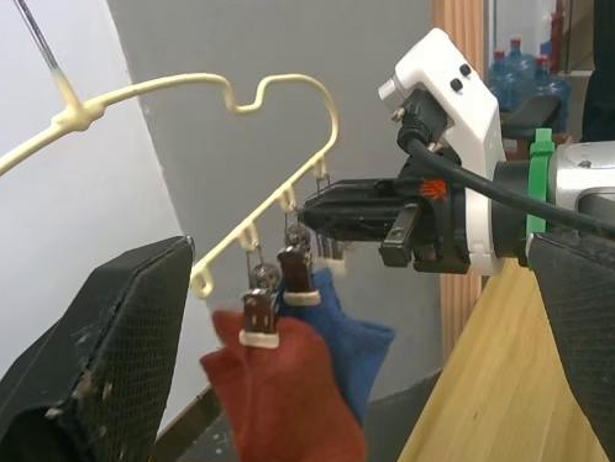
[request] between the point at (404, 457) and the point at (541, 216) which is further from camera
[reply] the point at (404, 457)
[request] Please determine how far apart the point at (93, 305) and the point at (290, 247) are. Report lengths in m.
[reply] about 0.196 m
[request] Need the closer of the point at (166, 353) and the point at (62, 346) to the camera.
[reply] the point at (62, 346)
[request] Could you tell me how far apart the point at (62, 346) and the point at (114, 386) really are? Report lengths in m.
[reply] about 0.009 m
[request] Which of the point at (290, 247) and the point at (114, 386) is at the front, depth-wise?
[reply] the point at (114, 386)
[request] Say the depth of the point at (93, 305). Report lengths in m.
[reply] about 0.072 m
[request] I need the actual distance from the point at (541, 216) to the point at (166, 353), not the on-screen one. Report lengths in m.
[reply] about 0.139 m
